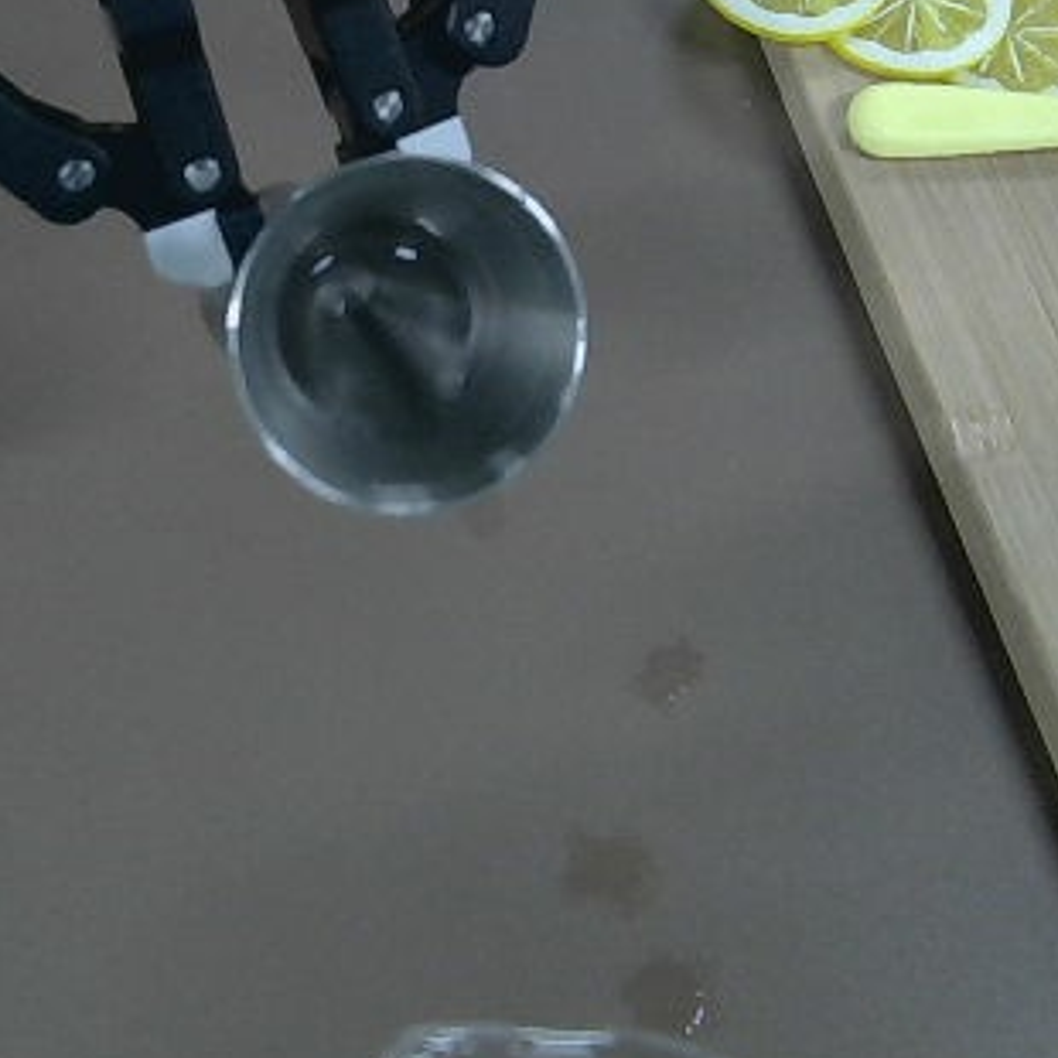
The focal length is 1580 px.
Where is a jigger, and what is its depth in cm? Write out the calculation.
Location: (407, 342)
Endpoints: (246, 411), (569, 250)
Span in pixels = √((569 - 246)² + (411 - 250)²) = 361 px
True span ≈ 5.1 cm
Depth = focal length · true span / span in pixels = 1580 · 5.1 / 361 = 22.3 cm
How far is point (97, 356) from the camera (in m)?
0.44
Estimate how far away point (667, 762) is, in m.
0.40
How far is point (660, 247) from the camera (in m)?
0.46
